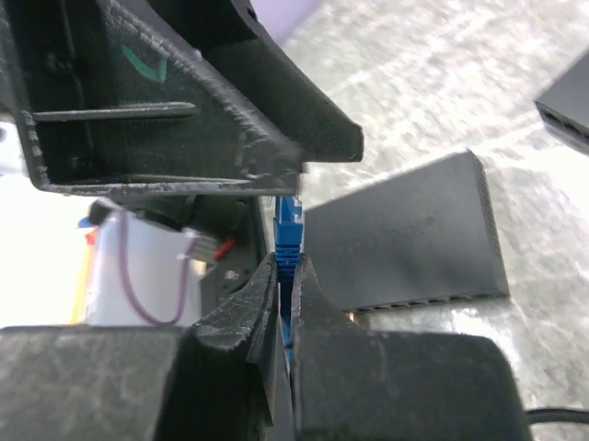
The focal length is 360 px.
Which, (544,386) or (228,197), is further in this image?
(228,197)

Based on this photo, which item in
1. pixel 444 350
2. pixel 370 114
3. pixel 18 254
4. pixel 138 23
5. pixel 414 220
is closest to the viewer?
pixel 444 350

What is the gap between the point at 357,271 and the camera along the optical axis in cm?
28.4

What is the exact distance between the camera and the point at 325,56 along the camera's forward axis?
457 millimetres

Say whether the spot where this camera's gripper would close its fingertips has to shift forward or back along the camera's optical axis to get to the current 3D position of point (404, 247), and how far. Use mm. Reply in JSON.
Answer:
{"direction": "forward", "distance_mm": 113}

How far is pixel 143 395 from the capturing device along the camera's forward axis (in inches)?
1.19

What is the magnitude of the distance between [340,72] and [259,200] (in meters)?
0.182

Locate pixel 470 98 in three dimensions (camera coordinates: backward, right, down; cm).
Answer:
(-29.2, 13.8, -9.8)

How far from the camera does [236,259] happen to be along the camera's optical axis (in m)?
0.431

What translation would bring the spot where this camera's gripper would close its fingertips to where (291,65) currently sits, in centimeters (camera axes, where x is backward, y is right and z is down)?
(-0.1, 0.1, -8.2)

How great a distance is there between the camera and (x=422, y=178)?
0.885ft

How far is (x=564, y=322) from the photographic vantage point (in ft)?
0.668

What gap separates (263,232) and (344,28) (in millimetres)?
274

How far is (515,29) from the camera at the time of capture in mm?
284

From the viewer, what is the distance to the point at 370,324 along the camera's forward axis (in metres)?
0.289

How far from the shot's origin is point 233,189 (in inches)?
4.09

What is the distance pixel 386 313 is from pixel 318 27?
397 mm

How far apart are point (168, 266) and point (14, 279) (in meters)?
1.466

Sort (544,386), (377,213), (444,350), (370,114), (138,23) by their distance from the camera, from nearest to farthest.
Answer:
1. (444,350)
2. (138,23)
3. (544,386)
4. (377,213)
5. (370,114)

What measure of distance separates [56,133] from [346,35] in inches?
16.00

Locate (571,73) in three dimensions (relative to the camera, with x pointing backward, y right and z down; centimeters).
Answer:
(-22.1, 16.6, -8.9)

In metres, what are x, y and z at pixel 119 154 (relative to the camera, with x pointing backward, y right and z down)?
(-0.118, -0.060, -0.021)

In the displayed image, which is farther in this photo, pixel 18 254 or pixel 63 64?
pixel 18 254

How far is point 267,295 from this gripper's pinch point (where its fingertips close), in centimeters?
5.0

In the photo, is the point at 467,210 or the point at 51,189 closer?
the point at 51,189

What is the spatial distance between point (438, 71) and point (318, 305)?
304 mm

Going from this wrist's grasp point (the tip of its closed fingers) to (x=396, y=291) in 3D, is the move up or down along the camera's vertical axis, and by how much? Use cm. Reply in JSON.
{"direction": "down", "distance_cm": 3.3}
